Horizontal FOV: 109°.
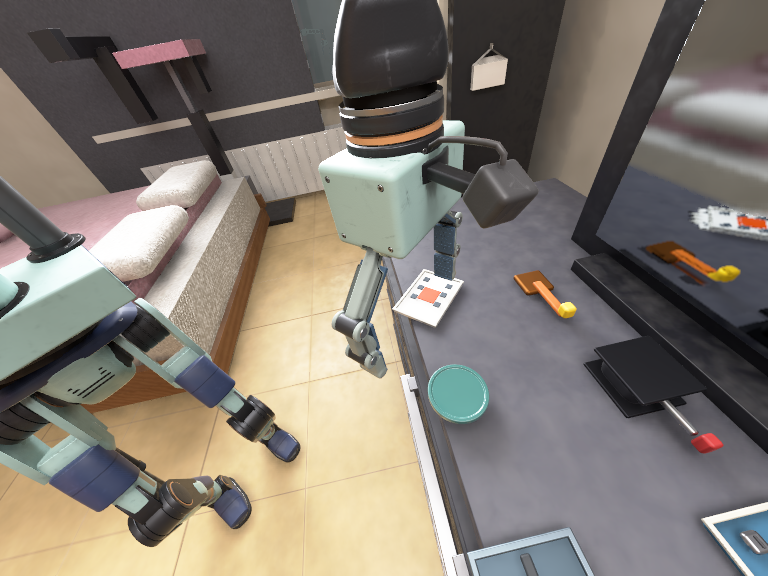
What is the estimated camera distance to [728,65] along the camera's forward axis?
34.6 centimetres

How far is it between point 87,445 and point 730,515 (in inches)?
41.47

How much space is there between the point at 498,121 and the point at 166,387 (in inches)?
75.13

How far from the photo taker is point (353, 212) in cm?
17.8

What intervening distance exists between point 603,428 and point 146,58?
2841 millimetres

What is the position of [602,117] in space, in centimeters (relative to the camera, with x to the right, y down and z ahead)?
(82.1, -64.1, 102.7)

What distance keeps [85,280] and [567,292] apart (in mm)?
889

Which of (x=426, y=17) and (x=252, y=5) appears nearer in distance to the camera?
(x=426, y=17)

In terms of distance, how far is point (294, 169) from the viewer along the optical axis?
2.74 metres

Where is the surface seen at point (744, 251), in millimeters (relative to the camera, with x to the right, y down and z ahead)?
(486, -49, 369)

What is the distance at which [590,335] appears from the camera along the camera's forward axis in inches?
19.57

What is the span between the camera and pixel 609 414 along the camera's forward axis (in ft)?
1.32

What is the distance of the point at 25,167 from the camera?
254.0cm

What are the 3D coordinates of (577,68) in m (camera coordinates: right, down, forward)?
(0.768, -0.871, 1.086)

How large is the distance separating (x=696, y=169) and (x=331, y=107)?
2.88 meters

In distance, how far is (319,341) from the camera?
1554 mm

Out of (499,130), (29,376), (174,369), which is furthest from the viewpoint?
(499,130)

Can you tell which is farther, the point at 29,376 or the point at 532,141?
the point at 532,141

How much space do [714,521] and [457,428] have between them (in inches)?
11.04

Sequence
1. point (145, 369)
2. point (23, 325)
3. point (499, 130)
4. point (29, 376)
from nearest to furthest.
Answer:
point (23, 325) → point (29, 376) → point (499, 130) → point (145, 369)

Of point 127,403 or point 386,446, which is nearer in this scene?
point 386,446

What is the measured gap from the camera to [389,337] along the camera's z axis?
150.6cm

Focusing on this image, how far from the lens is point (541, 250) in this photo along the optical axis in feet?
2.23
